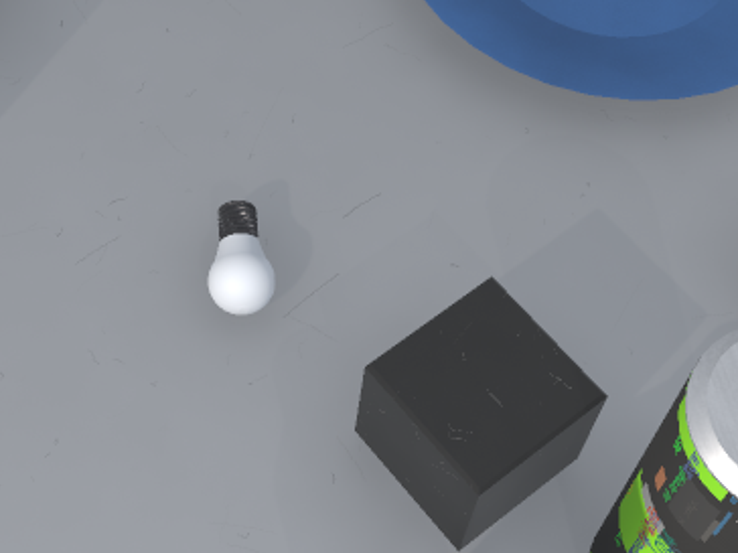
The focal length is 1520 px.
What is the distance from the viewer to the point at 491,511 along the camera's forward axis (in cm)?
47.9

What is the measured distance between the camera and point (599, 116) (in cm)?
58.0

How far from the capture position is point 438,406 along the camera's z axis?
1.511 feet

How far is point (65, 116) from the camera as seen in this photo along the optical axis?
0.564m

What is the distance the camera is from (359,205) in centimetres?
55.4

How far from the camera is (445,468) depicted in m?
0.459

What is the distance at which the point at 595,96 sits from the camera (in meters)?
0.585

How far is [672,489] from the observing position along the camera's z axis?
39.7 cm
